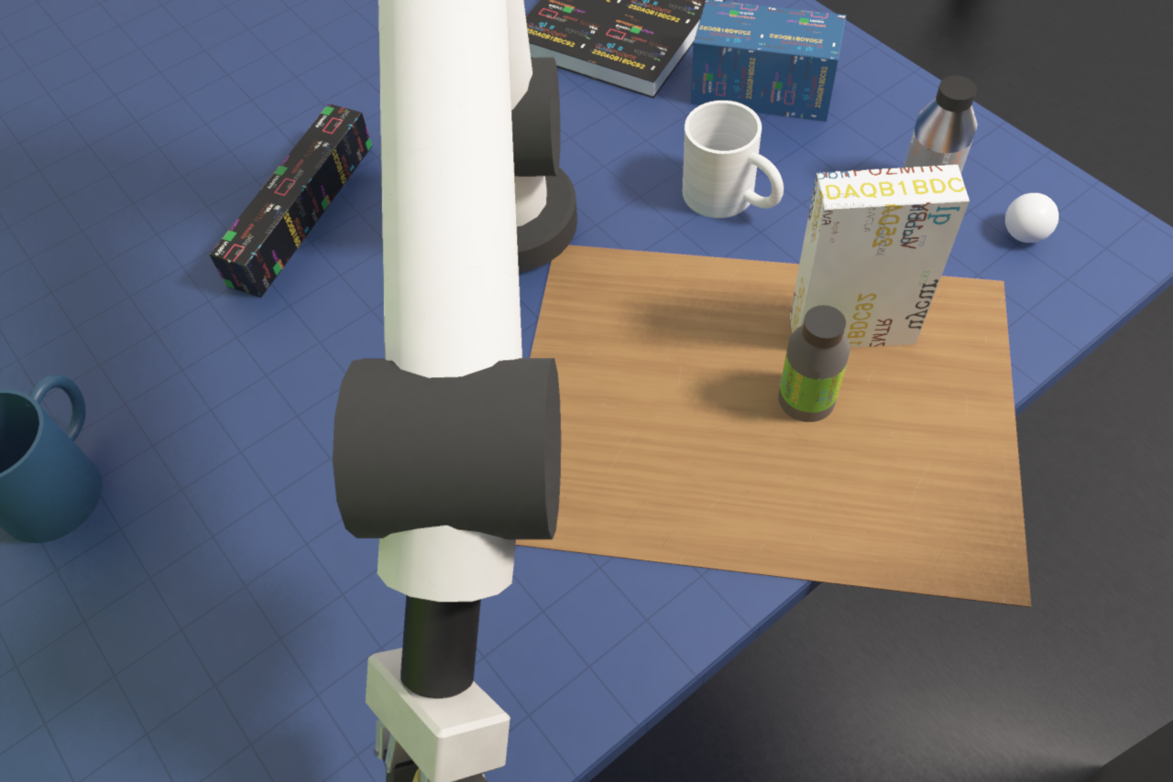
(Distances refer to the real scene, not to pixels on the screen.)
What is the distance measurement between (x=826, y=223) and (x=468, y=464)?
363 mm

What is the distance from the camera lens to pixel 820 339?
739 mm

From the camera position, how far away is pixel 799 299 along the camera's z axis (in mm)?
825

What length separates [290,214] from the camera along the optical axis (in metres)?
0.921

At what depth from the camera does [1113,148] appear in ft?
7.358

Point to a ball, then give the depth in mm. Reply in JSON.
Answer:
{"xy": [1031, 218], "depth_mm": 878}

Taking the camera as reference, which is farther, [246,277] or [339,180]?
[339,180]

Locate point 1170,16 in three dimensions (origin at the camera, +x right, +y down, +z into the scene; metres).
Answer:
(1.405, -0.903, 2.472)

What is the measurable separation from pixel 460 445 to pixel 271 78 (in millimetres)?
745

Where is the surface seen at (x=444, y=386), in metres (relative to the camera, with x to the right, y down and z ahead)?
(-0.069, -0.002, 0.500)

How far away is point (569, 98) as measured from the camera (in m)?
1.043

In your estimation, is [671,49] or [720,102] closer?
[720,102]

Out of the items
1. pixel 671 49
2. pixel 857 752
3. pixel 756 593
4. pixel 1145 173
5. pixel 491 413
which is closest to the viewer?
pixel 491 413

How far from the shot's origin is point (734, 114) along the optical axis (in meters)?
0.919

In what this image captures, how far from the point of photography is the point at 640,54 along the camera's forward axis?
1.042 m

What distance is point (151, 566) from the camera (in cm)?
78.0

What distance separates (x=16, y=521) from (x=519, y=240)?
17.69 inches

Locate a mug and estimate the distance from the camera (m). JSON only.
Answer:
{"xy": [725, 171], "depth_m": 0.895}

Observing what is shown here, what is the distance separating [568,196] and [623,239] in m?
0.064
